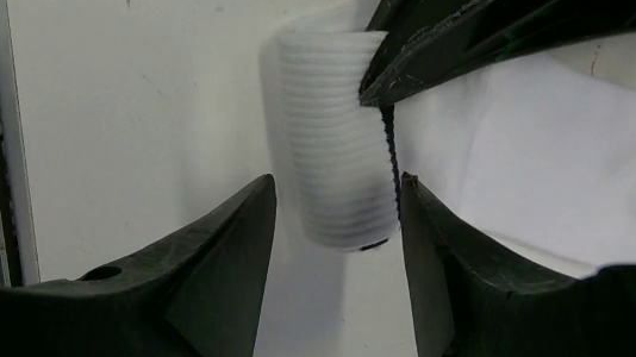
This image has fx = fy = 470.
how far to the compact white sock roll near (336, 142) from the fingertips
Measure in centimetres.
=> 1.4 cm.
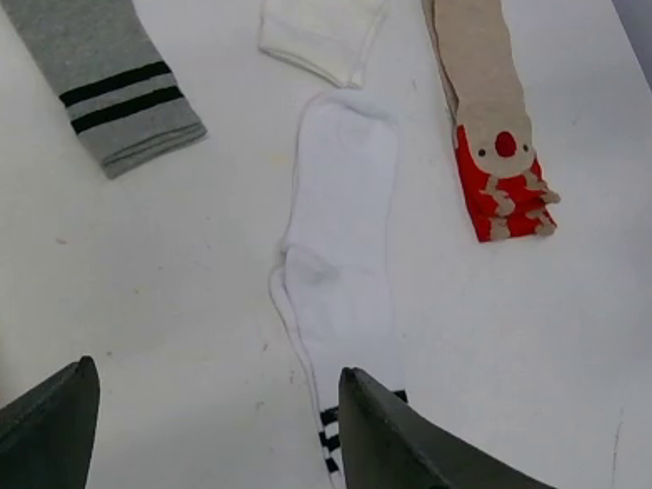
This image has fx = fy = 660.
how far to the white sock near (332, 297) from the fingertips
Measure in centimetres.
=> 32.4 cm.
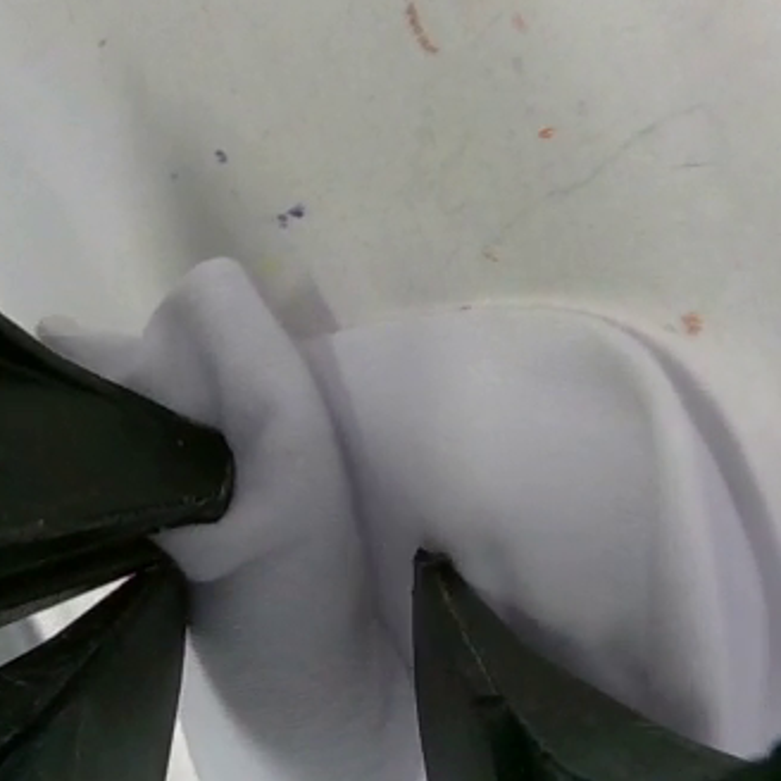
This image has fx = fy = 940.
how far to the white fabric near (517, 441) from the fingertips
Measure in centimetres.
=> 4.3 cm.
